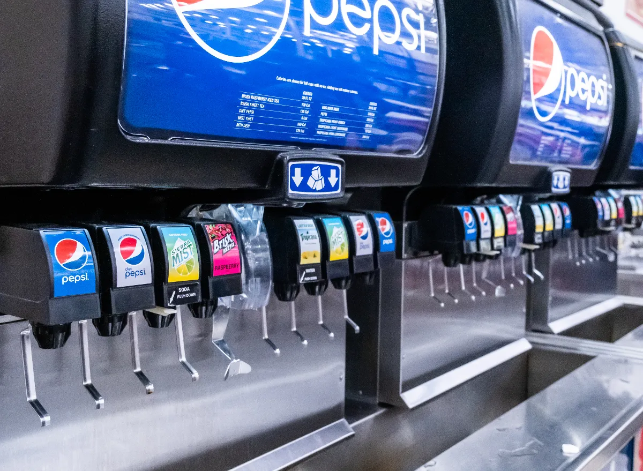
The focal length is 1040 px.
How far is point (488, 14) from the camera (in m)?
1.570
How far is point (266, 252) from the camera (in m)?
1.346
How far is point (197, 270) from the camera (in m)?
1.153
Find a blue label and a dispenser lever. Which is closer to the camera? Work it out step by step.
Blue label: pixel (70, 262), depth ≈ 104.3 cm
Dispenser lever: pixel (30, 376), depth ≈ 116.6 cm
Comparison: 104.3 < 116.6
Closer to the camera: blue label
